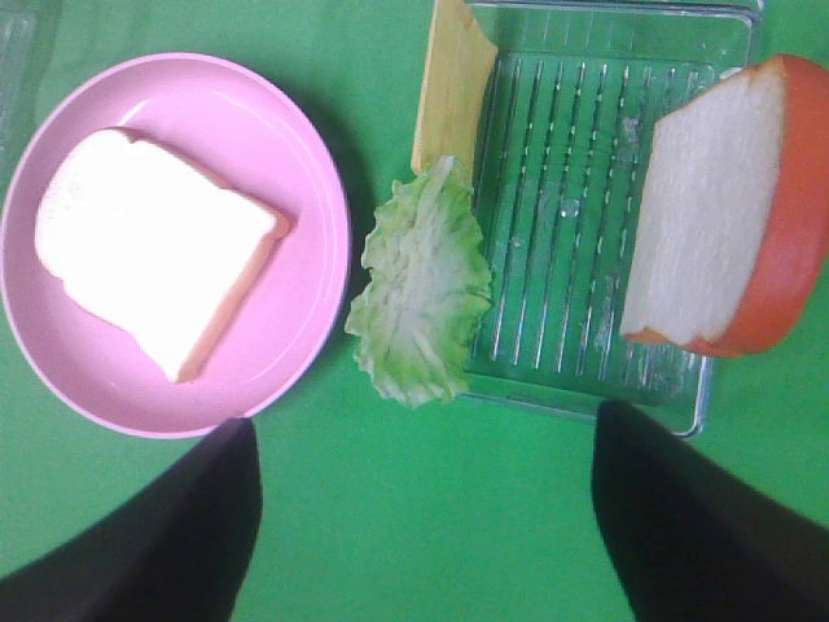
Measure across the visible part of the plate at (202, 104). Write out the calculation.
Actual size ≈ 20.9 cm
Edges: (175, 53), (175, 437)
Size in pixels = 437 - 53 = 384 px
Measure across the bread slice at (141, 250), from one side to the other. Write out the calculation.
Actual size ≈ 9.9 cm
Edges: (100, 317), (194, 164)
Size in pixels = sqrt((194 - 100)^2 + (317 - 164)^2) = 180 px
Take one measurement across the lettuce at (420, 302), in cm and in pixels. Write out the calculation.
Actual size ≈ 11.1 cm
Edges: (397, 400), (455, 158)
Size in pixels = sqrt((455 - 397)^2 + (400 - 158)^2) = 249 px
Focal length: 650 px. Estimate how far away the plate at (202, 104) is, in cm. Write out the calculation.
Depth = focal length * actual size / size in pixels = 650 * 20.9 / 384 = 35.4 cm
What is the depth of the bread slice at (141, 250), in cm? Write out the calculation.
Depth = focal length * actual size / size in pixels = 650 * 9.9 / 180 = 35.8 cm
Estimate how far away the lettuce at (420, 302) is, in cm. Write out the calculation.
Depth = focal length * actual size / size in pixels = 650 * 11.1 / 249 = 29.0 cm
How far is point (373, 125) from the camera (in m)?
0.36
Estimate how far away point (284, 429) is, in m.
0.36
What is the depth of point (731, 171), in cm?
21.9
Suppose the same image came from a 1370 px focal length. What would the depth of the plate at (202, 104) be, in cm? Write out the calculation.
Depth = focal length * actual size / size in pixels = 1370 * 20.9 / 384 = 74.6 cm
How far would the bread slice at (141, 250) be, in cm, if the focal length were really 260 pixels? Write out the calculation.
Depth = focal length * actual size / size in pixels = 260 * 9.9 / 180 = 14.3 cm
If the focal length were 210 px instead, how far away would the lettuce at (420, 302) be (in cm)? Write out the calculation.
Depth = focal length * actual size / size in pixels = 210 * 11.1 / 249 = 9.4 cm
